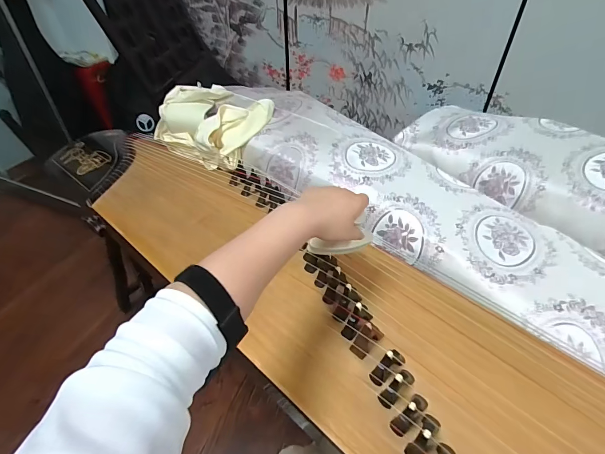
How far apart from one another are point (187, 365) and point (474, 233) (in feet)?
1.914

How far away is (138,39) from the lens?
3.124 feet

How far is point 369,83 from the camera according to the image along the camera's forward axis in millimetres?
1619

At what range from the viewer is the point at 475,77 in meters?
1.451

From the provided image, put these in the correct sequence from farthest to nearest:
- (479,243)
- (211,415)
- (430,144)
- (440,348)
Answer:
1. (211,415)
2. (430,144)
3. (479,243)
4. (440,348)

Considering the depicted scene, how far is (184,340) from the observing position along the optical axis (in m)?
0.241

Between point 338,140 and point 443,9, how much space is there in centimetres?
97.8

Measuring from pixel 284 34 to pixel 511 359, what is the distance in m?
1.640

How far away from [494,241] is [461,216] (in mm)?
75

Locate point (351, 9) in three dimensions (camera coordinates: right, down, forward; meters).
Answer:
(0.208, -0.925, 1.457)

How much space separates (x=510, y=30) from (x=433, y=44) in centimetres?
27.5

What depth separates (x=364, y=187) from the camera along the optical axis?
0.698 meters

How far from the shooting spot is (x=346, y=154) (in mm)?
761

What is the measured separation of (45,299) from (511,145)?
1.646 meters

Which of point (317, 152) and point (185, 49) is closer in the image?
point (317, 152)

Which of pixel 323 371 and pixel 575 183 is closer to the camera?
pixel 323 371

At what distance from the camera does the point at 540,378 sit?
0.432 m

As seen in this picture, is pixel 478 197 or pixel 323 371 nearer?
pixel 323 371

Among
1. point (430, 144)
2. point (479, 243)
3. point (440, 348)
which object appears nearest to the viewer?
point (440, 348)

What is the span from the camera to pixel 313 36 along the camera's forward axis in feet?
5.196

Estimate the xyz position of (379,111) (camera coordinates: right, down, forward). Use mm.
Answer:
(376, -566, 1685)

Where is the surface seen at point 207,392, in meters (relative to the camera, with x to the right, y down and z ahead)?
(-0.287, 0.499, 1.035)

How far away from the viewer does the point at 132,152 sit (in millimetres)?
952
